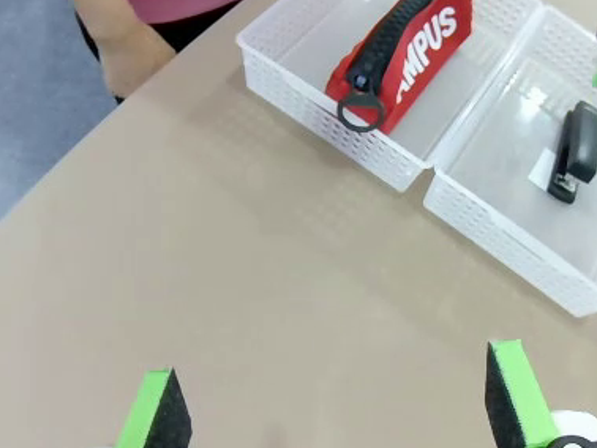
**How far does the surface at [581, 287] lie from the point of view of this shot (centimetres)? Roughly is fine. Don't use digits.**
Forty-six centimetres.

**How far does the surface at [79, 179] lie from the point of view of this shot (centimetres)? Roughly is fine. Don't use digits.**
Fifty-one centimetres.

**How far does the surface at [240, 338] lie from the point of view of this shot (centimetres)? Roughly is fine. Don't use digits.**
Forty-seven centimetres.

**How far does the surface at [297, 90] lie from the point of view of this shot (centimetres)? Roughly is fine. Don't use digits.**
Fifty-one centimetres.

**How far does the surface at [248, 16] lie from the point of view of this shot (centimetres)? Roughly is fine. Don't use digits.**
Sixty-two centimetres.

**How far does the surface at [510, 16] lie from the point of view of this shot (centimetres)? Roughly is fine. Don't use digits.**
Sixty-two centimetres.

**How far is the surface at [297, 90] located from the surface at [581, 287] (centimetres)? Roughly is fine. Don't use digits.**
Thirty-one centimetres.

